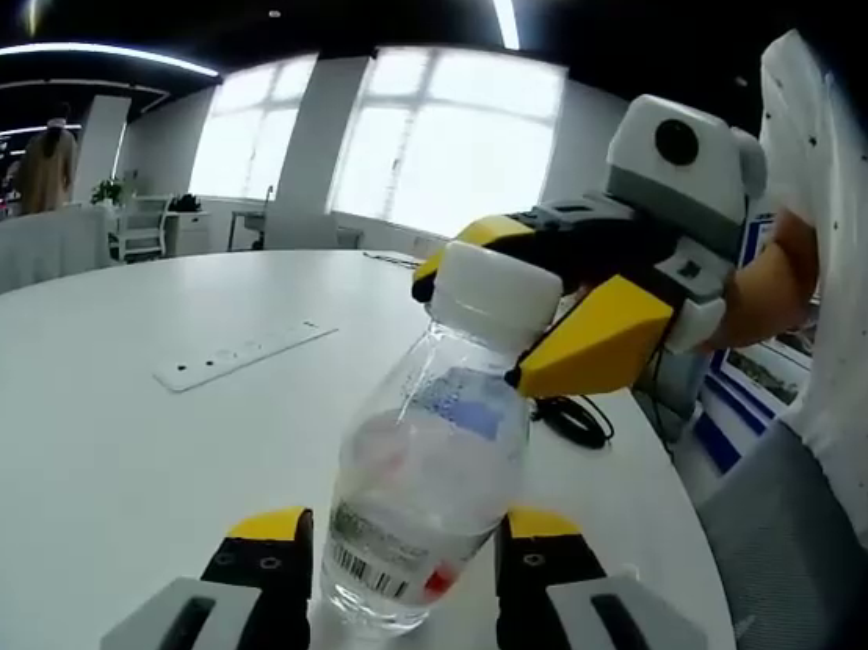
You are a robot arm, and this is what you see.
the white power strip is the destination; in depth from the camera, the white cap at x=491, y=296 goes farther
Measured against the white cap at x=491, y=296, the white power strip falls to the left in the image.
